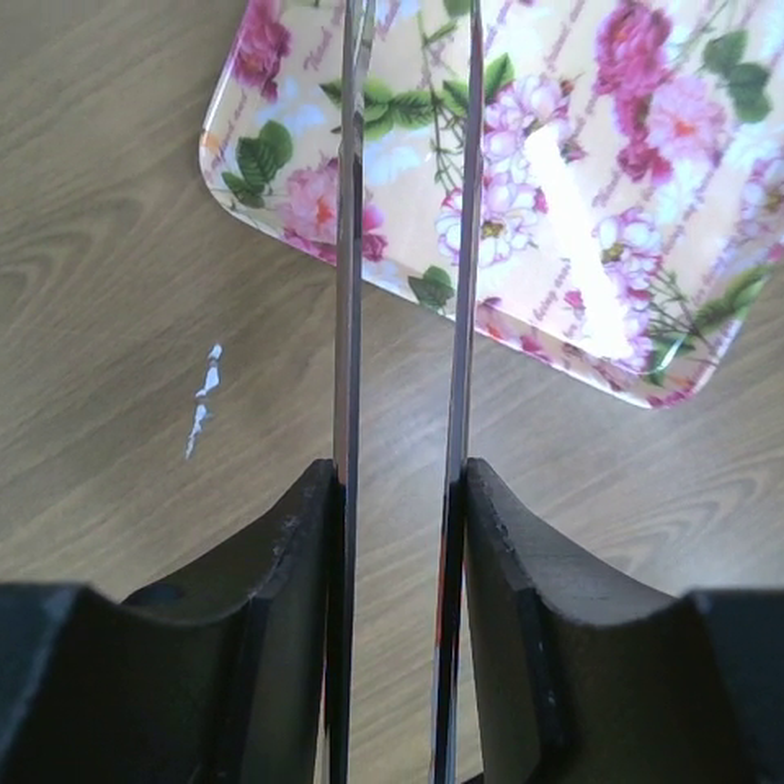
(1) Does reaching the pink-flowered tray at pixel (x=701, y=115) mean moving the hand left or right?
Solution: right
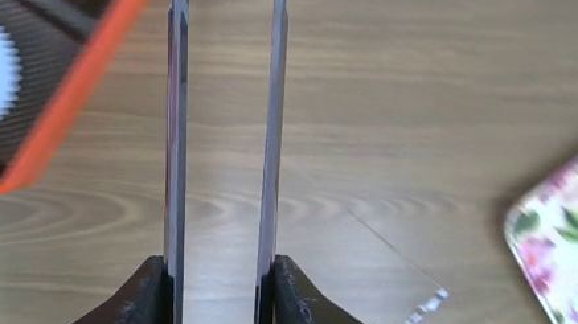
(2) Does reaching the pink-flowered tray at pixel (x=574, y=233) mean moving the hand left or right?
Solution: right
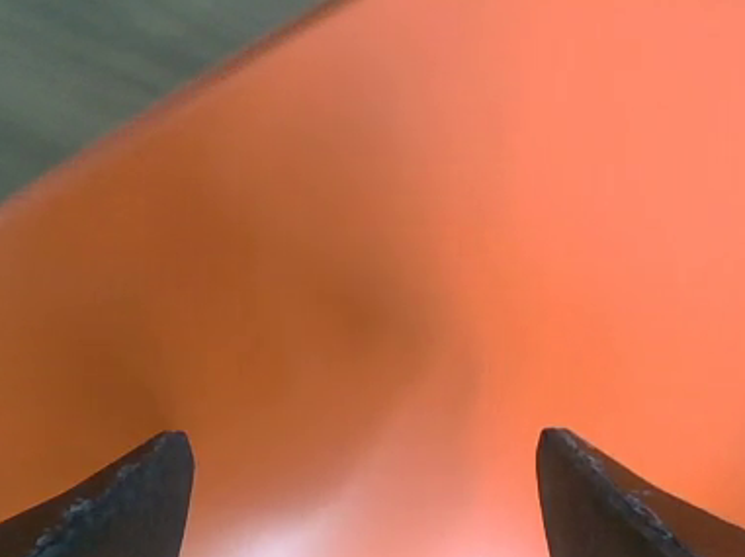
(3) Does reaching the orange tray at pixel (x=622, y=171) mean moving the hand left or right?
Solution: right
